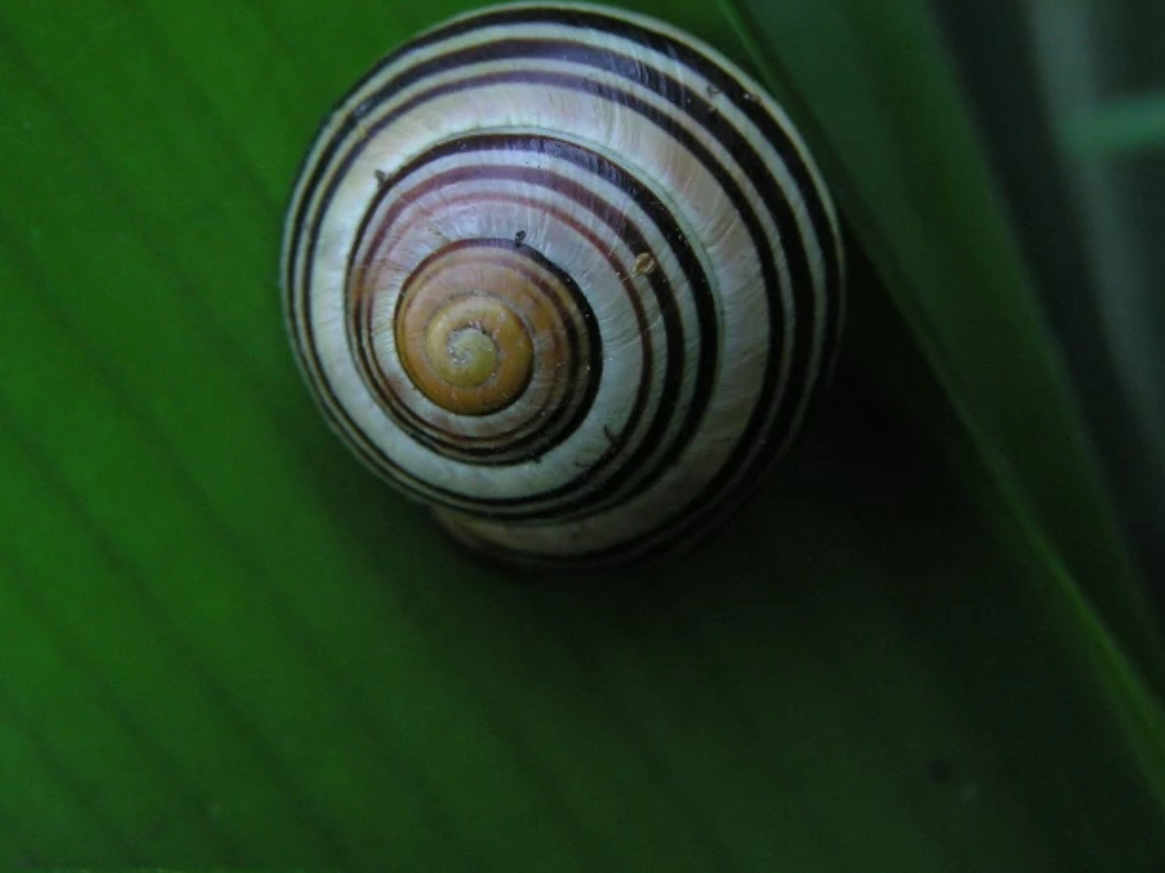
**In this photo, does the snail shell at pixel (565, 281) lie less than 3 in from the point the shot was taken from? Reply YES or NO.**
YES

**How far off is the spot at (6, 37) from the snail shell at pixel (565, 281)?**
1.0 in

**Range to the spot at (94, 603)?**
2.8 in

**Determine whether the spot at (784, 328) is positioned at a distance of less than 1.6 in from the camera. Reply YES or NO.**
NO

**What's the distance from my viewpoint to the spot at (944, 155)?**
2.6 in

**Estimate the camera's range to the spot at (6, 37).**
2.6 in

